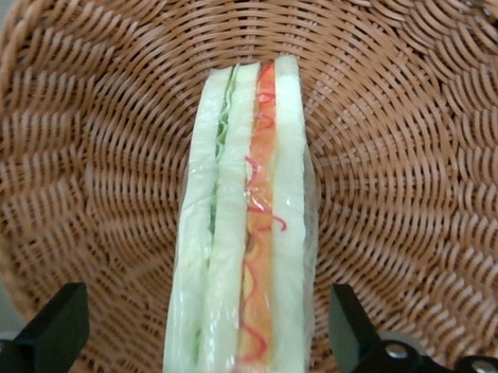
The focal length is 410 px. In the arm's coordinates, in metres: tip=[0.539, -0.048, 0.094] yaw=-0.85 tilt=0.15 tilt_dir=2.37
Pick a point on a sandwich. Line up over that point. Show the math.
Sandwich: at (245, 249)
Where the gripper would land: (211, 289)
Gap right in the picture ≈ 0.015 m
Gap up in the picture ≈ 0.022 m
Picture right, in the arm's axes = (cos(yaw), sin(yaw)) = (cos(-0.85), sin(-0.85)) = (0.660, -0.751)
Picture up, in the arm's axes = (-sin(yaw), cos(yaw)) = (0.751, 0.660)
Move = gap right × picture right + gap up × picture up = 0.015 × (0.660, -0.751) + 0.022 × (0.751, 0.660) = (0.026, 0.003) m
Target = tip + move = (0.539, -0.048) + (0.026, 0.003) = (0.565, -0.045) m
Length of the move = √(0.026² + 0.003²) = 0.026 m
Lined up before the move (within 0.02 m)? 0.026 ≥ 0.02, so no
